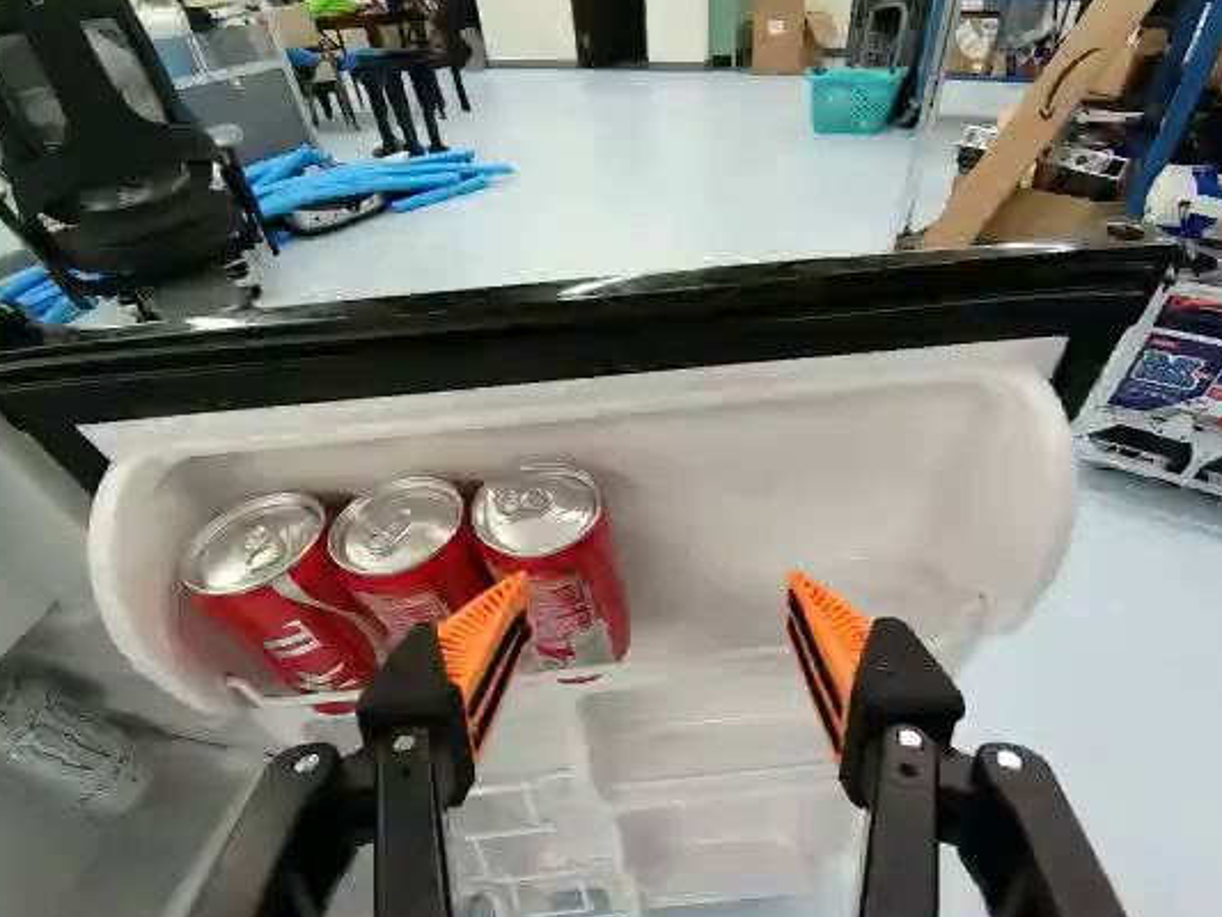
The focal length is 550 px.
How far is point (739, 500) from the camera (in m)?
0.27
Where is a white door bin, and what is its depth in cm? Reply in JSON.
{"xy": [863, 473], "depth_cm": 26.3}
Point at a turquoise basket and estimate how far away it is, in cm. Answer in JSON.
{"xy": [854, 97], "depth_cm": 333.1}
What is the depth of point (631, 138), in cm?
369.0
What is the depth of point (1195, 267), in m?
1.05
